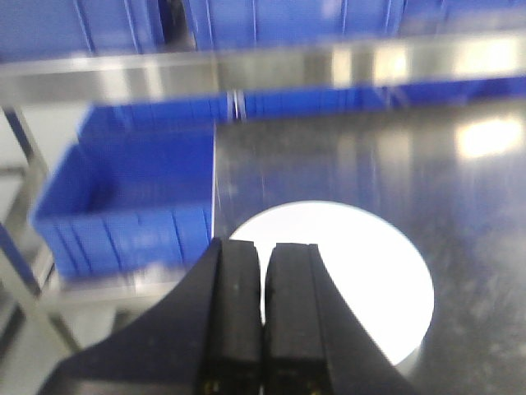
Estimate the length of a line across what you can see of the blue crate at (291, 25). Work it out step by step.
Actual size ≈ 31.6 cm
Edge pixels: (188, 25), (398, 25)
Size in pixels = 398 − 188 = 210 px
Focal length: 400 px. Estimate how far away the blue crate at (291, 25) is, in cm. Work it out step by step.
Depth = focal length × actual size ÷ size in pixels = 400 × 31.6 ÷ 210 = 60.2 cm
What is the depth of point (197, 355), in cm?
6.5
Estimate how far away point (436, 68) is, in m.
0.588
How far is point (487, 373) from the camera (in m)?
0.304
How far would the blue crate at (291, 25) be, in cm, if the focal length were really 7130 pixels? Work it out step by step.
Depth = focal length × actual size ÷ size in pixels = 7130 × 31.6 ÷ 210 = 1072.9 cm
